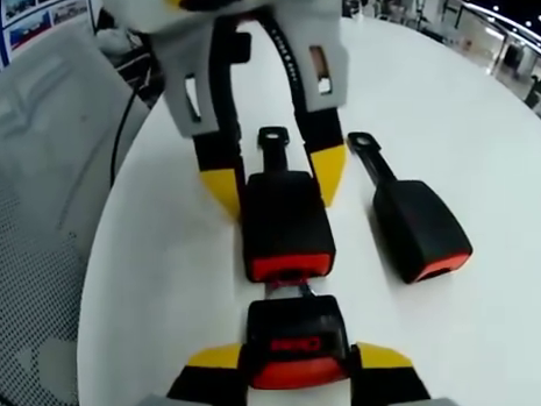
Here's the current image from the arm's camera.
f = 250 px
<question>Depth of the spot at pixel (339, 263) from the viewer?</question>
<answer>14.9 centimetres from the camera.</answer>
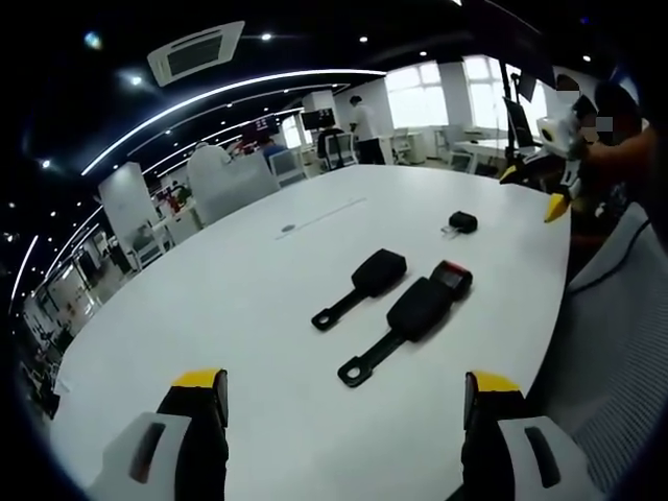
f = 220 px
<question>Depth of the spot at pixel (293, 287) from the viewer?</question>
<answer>36.1 centimetres from the camera.</answer>
